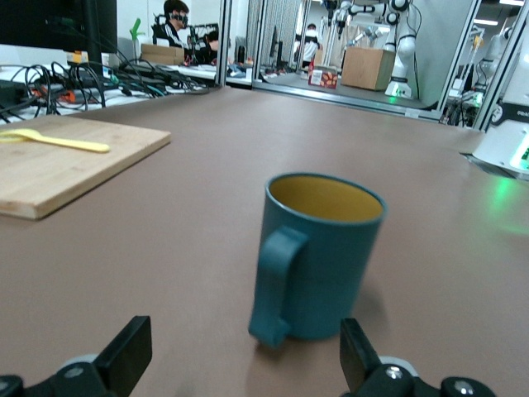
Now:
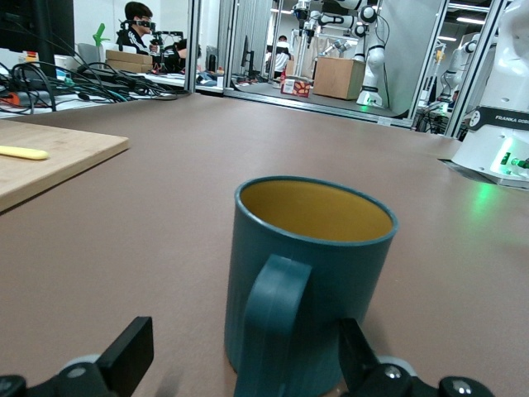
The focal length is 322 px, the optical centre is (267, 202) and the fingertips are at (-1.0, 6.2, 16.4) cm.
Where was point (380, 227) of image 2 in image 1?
[371, 212]
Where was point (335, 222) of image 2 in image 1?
[340, 208]
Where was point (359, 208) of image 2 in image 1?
[360, 199]
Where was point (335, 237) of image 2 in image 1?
[336, 219]
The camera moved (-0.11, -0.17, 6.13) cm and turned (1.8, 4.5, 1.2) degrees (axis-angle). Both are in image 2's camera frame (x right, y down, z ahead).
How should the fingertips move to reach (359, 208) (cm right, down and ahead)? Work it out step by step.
Same point in image 1: (360, 199)
Lens distortion: small
Corrected for the turn = (360, 199) rotated by (-1.8, -4.5, -1.2) degrees = (333, 207)
Shift in x = 333 - 359 = -26 px
Pixels from centre = 333 - 267 = 66 px
Depth = (focal length * move right - pixels from centre * move ahead) / shift = (322 * (-0.11) - 66 * 6.13) / (-26) = (-35.42 - 404.58) / (-26) = -440 / (-26) = 16.9 cm
Right of the camera = (x - centre x) * depth / focal length = (359 - 267) * 16.9 / 322 = 4.8 cm
Down from the camera = (y - centre y) * depth / focal length = (208 - 202) * 16.9 / 322 = 0.3 cm
Offset = (right, down, depth) - fingertips = (4.8, 0.3, 16.9) - (-1.0, 6.2, 16.4) = (5.8, -5.9, 0.5) cm
Between the fingers? no
